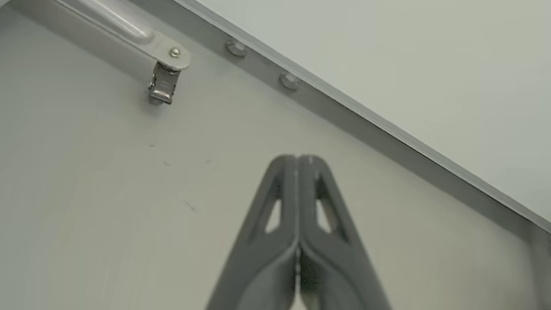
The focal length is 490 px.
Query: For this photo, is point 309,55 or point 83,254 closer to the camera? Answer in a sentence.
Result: Looking at point 309,55 and point 83,254, the camera sits closer to point 83,254.
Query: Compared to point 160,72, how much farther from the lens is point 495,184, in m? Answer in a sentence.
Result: Behind point 160,72, at a greater camera distance, sits point 495,184, by 0.222 m.
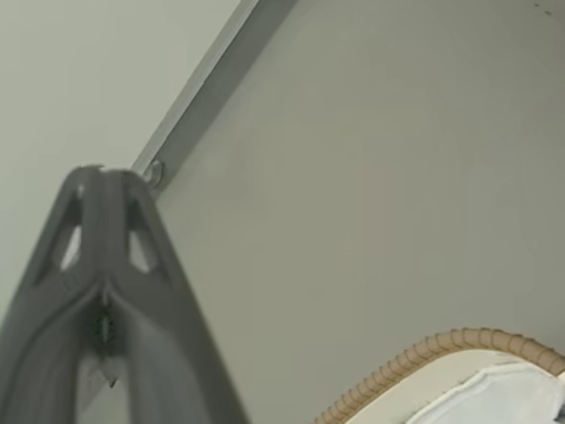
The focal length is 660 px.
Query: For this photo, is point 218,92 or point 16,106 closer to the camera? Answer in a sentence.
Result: Looking at point 218,92 and point 16,106, the camera sits closer to point 16,106.
